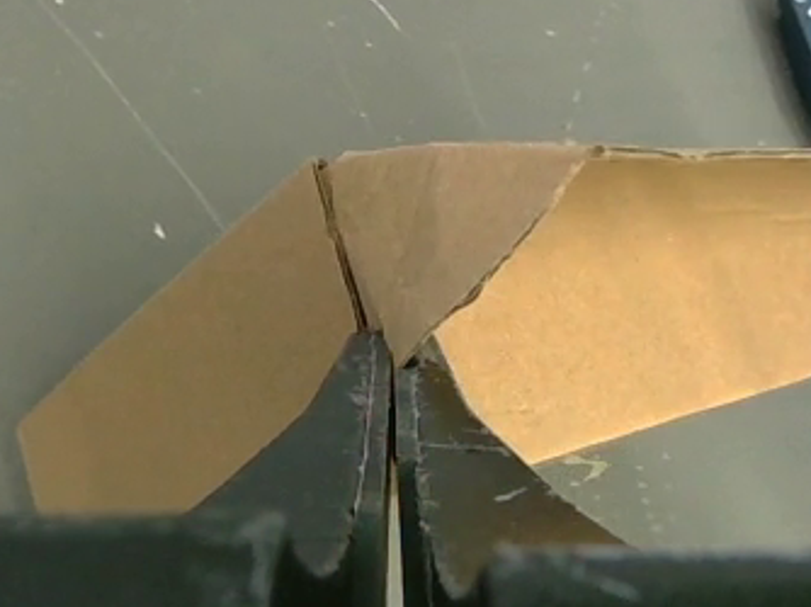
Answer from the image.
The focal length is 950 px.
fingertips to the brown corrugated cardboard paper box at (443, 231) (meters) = 0.02
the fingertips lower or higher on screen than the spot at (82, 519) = higher
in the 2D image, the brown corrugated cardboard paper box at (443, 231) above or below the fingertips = above
